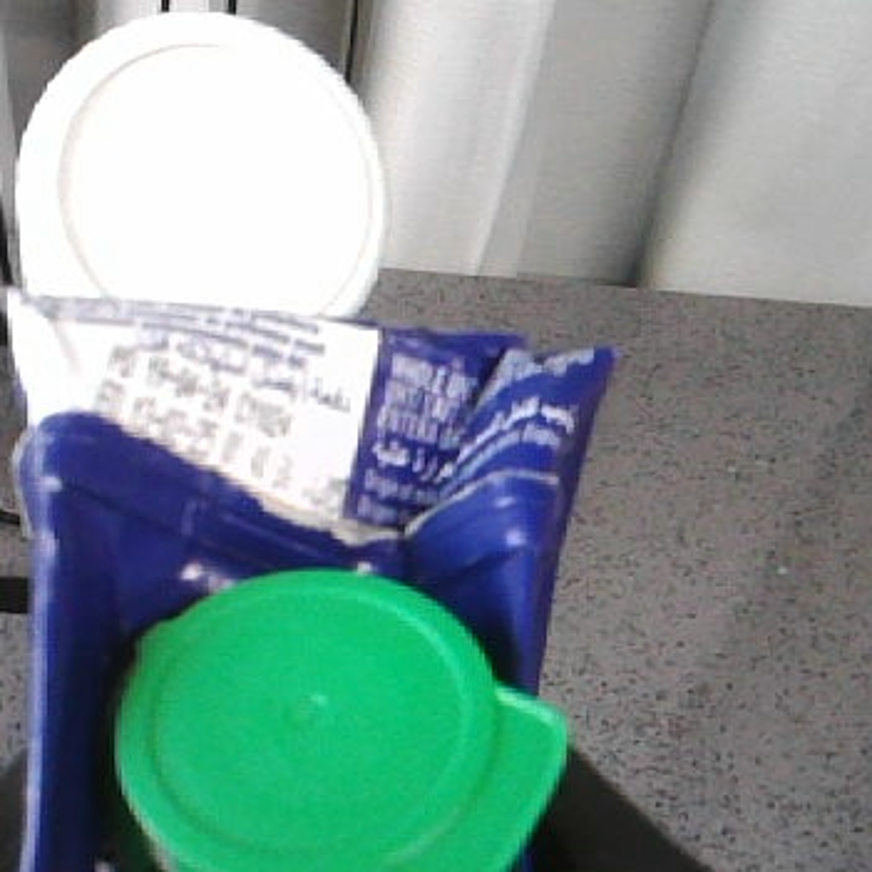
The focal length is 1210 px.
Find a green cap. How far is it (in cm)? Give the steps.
Position in the image: (326, 753)
Opposite edges: (118, 751), (565, 751)
Size in pixels = 565 - 118 = 447 px
Real size ≈ 3.2 cm
Distance = focal length · real size / size in pixels = 1210 · 3.2 / 447 = 8.7 cm
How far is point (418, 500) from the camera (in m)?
0.10
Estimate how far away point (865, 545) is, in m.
0.42
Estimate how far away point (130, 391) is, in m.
0.10
